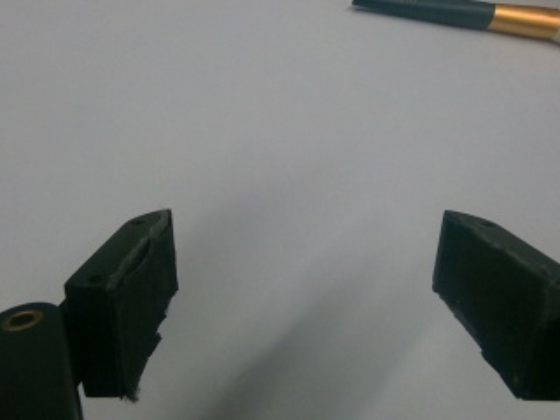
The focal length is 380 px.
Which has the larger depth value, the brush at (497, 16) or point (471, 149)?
brush at (497, 16)

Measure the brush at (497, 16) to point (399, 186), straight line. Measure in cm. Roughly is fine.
17

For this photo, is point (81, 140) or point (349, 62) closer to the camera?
point (81, 140)

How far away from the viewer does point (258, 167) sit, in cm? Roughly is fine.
20

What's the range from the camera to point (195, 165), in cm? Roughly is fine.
20

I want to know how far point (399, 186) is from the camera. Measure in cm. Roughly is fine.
20

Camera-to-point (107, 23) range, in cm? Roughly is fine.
26

